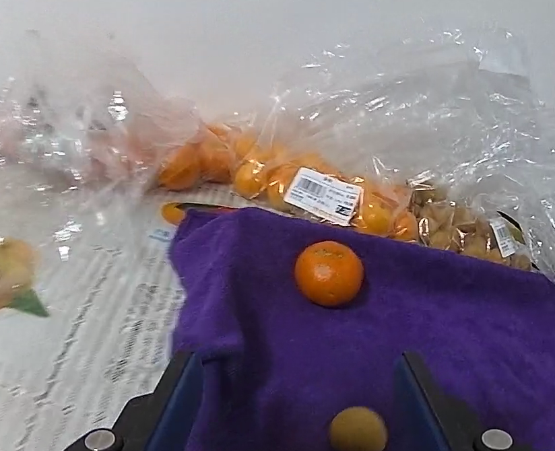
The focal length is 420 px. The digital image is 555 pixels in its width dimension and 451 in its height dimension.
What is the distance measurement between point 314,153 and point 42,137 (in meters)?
0.229

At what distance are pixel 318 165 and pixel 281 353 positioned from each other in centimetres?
19.6

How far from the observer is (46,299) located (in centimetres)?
20.5

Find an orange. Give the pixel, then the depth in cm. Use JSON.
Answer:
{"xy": [329, 273], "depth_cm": 24.2}

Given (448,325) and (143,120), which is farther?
(143,120)

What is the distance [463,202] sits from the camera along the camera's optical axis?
0.354 m

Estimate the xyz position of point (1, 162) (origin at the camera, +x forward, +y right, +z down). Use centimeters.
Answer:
(22.6, -18.2, -4.4)

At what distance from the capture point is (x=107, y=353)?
188 mm

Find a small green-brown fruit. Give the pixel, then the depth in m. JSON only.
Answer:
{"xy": [359, 433], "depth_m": 0.157}

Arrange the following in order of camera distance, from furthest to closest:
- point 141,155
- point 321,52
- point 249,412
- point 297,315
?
point 321,52, point 141,155, point 297,315, point 249,412

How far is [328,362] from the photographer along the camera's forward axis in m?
0.213

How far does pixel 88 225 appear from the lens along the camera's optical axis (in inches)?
10.30

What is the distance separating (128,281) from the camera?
0.238 m

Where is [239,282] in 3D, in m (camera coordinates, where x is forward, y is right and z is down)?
(0.220, -0.021, 0.030)

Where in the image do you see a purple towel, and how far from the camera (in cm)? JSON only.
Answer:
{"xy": [440, 339], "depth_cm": 24.9}

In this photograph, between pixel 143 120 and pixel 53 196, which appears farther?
pixel 143 120

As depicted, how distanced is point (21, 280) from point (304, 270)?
0.564 feet

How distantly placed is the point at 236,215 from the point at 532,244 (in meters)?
0.249

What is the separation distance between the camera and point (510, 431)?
0.188m

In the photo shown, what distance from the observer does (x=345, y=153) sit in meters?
0.370
